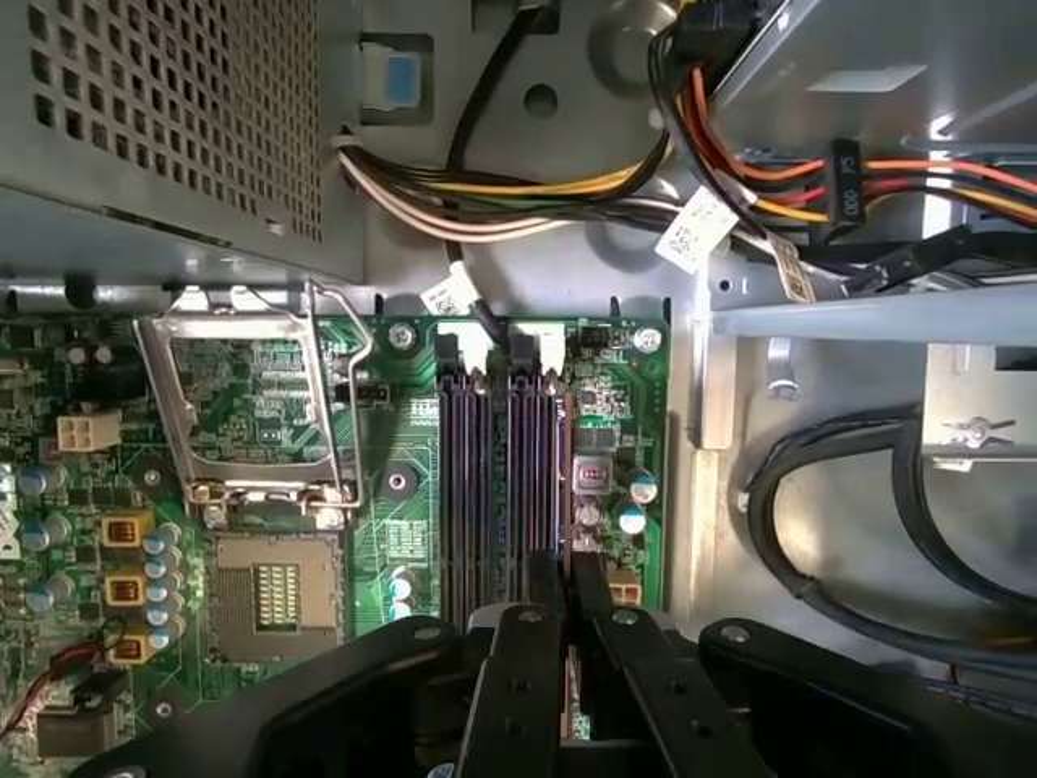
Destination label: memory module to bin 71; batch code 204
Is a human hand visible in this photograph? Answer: No, a human hand is not visible in this photograph.
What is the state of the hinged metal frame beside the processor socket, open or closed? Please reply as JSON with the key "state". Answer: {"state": "open"}
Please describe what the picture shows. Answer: The picture shows a black gripper reaching over a green circuit board inside a metal computer case, with bundled cables running along the upper part of the view.
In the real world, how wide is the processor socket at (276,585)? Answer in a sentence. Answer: I'd say 0.041 m.
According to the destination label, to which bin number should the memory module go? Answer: The memory module should go to bin 71.
